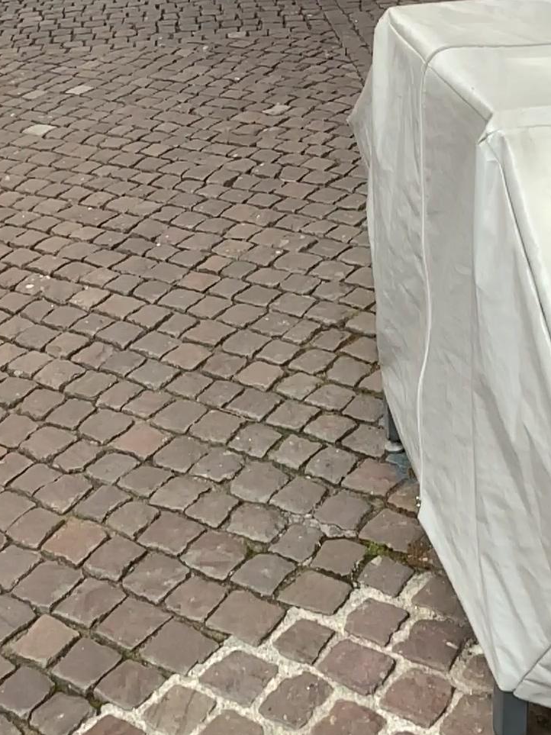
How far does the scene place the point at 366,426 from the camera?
258cm

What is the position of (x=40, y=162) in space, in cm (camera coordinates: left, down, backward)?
(81, -70, -409)

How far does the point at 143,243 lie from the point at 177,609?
5.06 feet

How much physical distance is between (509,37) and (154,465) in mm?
1222

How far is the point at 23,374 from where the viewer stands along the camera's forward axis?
2.89 metres

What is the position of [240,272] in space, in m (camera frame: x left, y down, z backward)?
(0.09, -0.26, -3.27)

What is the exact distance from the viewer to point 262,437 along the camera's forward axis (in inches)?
101

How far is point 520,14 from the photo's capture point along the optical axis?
5.64 feet

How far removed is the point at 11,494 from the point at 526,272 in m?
1.40

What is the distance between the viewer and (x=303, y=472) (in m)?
2.46

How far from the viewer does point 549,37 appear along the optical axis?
5.47 feet

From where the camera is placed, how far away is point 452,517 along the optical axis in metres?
1.91

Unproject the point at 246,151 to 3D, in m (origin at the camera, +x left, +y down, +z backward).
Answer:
(0.10, -0.72, -4.04)

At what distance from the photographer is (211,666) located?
2.02 metres

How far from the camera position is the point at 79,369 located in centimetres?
289
